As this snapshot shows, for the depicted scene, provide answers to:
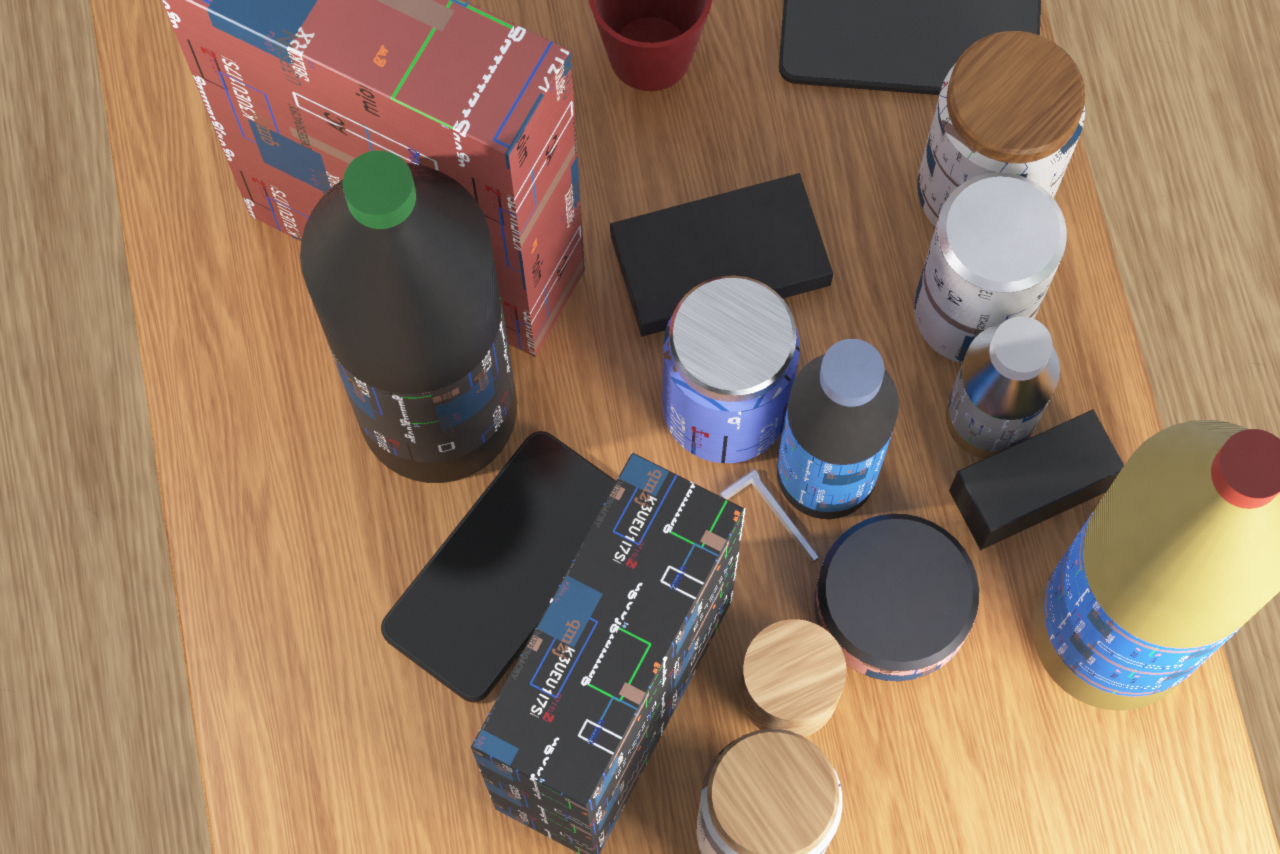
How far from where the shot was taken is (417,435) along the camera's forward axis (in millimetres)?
1222

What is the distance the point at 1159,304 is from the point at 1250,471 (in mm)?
1390

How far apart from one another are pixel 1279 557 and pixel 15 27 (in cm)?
173.5

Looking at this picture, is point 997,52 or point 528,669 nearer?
point 528,669

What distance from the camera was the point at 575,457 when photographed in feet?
4.269

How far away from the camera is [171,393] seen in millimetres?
1321

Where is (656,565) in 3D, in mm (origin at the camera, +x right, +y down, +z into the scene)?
(8, 63, 1095)

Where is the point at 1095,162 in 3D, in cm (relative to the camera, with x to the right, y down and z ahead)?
(45.5, -26.4, 238.6)

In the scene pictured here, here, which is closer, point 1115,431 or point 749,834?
point 749,834

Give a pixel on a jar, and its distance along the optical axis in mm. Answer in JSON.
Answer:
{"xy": [1003, 117], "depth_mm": 1228}

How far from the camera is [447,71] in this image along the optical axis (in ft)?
3.534

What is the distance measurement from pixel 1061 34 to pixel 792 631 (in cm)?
135.1

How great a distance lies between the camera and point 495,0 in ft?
4.572

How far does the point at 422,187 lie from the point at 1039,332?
13.27 inches

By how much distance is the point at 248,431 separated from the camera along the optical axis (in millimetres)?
1315

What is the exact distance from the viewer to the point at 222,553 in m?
1.294

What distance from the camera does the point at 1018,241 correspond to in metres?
1.216

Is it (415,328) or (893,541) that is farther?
(893,541)
